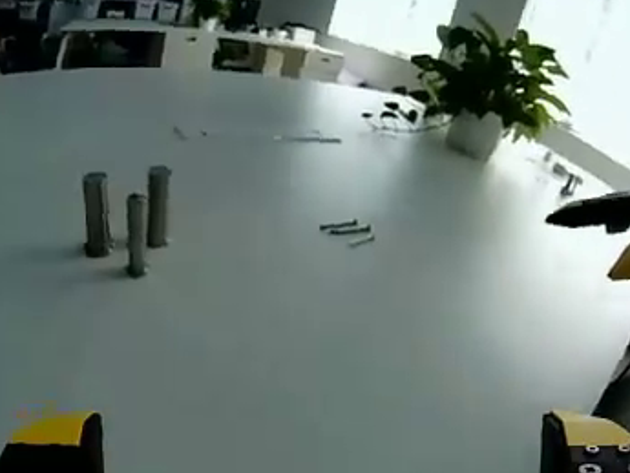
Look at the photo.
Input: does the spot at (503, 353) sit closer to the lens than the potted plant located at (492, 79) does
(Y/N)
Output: Y
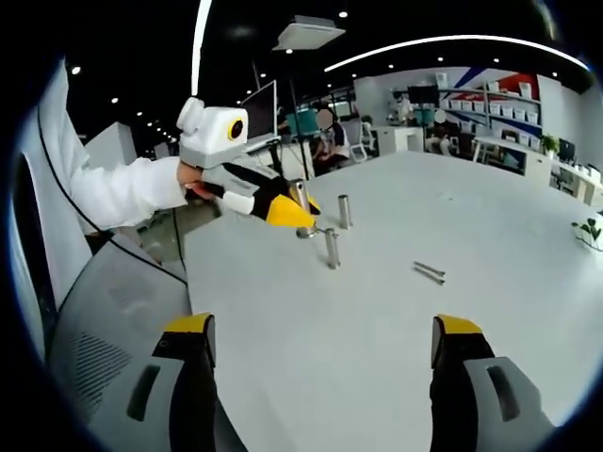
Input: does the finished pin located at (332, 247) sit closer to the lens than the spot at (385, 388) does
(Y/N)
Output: N
